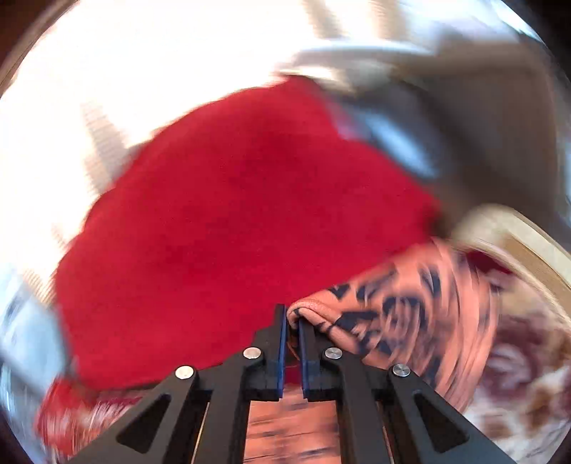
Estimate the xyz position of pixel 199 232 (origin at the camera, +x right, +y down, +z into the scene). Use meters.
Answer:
(-0.163, -0.031, 0.376)

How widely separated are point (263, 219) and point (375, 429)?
1.129 feet

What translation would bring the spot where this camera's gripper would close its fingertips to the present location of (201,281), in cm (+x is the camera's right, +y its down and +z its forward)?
(-15.9, 2.0, 24.1)

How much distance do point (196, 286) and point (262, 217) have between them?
0.17m

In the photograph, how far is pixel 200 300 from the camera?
36.7cm

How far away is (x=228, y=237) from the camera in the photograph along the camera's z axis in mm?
368

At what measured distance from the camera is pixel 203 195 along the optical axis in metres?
0.38

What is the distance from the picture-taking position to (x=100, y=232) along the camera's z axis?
41.3cm

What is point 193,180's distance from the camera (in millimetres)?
386

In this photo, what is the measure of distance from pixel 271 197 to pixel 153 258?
272 millimetres

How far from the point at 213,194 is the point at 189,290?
184 mm

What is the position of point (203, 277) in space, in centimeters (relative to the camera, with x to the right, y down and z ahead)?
(-15.4, 5.0, 37.0)

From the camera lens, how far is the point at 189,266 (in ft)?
1.23

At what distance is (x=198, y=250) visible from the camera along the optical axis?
37.4 centimetres

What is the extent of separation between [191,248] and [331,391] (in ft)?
1.21

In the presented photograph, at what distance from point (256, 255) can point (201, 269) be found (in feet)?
0.36

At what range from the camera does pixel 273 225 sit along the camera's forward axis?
0.36 metres

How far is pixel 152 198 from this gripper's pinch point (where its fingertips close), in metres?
0.42

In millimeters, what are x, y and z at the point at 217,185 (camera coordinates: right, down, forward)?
(-133, -120, 380)

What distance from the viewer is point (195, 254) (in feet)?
1.23
